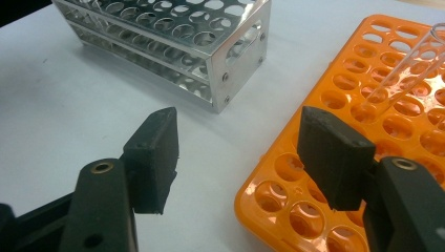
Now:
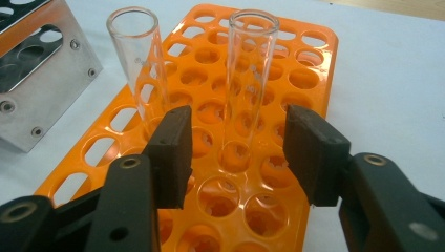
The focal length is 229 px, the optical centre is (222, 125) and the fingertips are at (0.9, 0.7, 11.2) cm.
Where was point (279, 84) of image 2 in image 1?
out of view
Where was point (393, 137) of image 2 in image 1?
out of view
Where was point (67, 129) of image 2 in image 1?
[245, 102]
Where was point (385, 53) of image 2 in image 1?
out of view
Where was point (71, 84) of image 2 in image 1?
[250, 67]
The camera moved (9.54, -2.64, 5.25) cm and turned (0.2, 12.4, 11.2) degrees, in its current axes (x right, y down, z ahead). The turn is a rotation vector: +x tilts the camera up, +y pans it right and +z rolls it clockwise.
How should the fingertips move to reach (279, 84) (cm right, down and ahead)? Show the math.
Match in image 1: out of view, so can't triangulate
Depth ~ 14.5 cm
Right of the camera = (x - centre x) * depth / focal length = (279 - 222) * 14.5 / 229 = 3.6 cm
Down from the camera = (y - centre y) * depth / focal length = (84 - 125) * 14.5 / 229 = -2.6 cm
Offset = (right, down, depth) - fingertips = (3.6, -2.6, 14.5) - (0.9, 0.7, 11.2) = (2.7, -3.3, 3.3) cm
Between the fingers? no
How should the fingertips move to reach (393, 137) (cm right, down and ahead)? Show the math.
Match in image 1: out of view, so can't triangulate
Depth ~ 17.9 cm
Right of the camera = (x - centre x) * depth / focal length = (393 - 222) * 17.9 / 229 = 13.4 cm
Down from the camera = (y - centre y) * depth / focal length = (137 - 125) * 17.9 / 229 = 0.9 cm
Offset = (right, down, depth) - fingertips = (13.4, 0.9, 17.9) - (0.9, 0.7, 11.2) = (12.5, 0.2, 6.7) cm
Between the fingers? no
